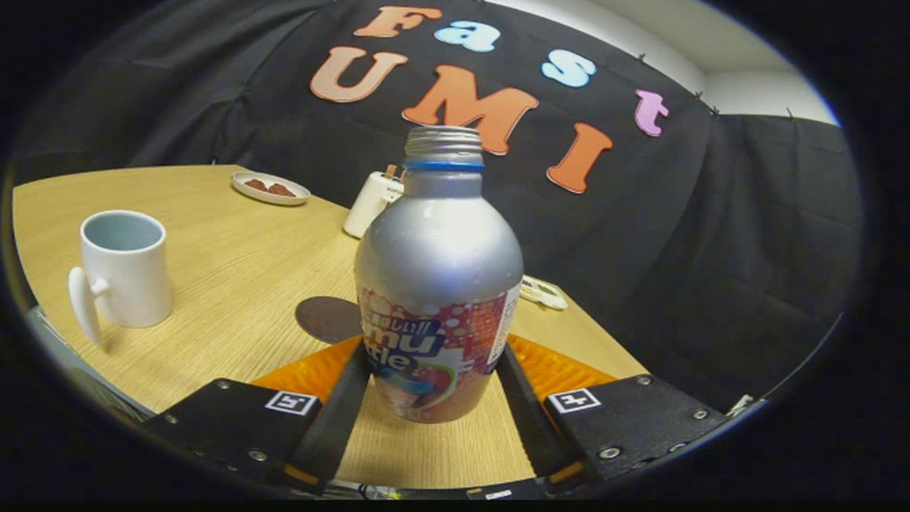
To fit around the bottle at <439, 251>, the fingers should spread 6.2 centimeters.
